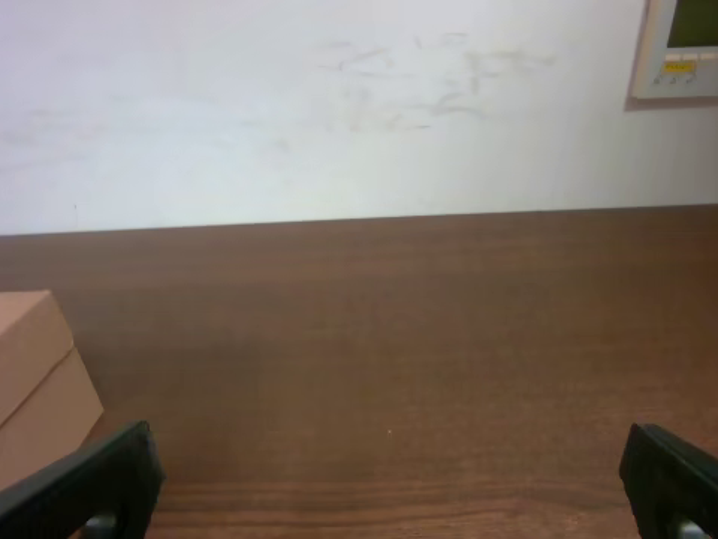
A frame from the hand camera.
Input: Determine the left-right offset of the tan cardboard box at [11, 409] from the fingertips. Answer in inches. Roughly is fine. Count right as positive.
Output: -8
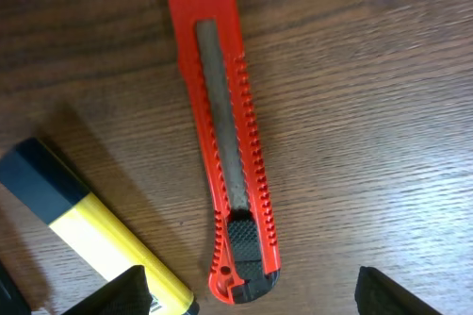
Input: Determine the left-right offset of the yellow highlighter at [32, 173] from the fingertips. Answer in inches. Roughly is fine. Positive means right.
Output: -4
